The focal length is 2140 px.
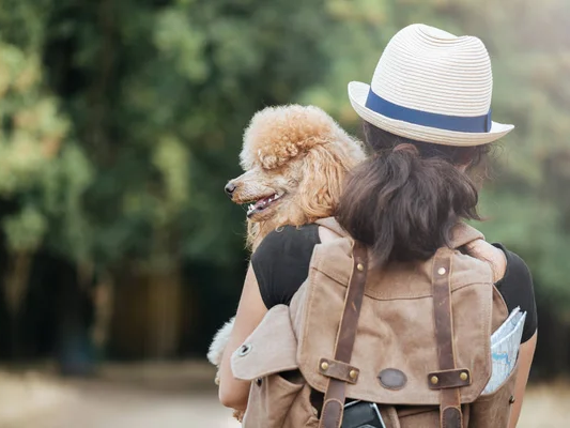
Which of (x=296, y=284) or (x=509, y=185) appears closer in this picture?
(x=296, y=284)

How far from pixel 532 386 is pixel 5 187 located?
13762 millimetres

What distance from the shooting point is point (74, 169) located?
1254 inches

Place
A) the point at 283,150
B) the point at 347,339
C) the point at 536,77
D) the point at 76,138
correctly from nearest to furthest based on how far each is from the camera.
the point at 347,339 < the point at 283,150 < the point at 536,77 < the point at 76,138

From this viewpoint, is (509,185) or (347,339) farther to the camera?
(509,185)

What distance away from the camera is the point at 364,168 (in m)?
4.87

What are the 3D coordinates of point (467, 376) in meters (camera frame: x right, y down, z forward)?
(0.39, 0.35, 4.57)

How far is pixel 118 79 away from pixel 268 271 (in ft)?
111

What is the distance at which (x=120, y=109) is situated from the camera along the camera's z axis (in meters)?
37.7

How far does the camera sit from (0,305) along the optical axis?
4533 cm

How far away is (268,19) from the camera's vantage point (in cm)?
3379

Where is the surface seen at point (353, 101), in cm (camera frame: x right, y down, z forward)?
(18, -29, 548)

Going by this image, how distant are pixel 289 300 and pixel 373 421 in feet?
1.60

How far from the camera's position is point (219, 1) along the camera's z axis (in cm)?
3391

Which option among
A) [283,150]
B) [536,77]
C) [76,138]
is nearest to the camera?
[283,150]

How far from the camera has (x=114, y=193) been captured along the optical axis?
121ft

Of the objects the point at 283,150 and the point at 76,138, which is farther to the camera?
the point at 76,138

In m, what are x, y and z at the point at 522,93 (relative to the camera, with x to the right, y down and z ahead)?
(3.42, -1.73, 30.82)

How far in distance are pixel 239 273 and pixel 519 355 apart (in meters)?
44.2

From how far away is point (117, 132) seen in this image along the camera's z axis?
127ft

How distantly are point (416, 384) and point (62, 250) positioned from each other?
99.5ft

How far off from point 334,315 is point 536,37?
28.6 meters

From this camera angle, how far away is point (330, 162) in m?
5.65
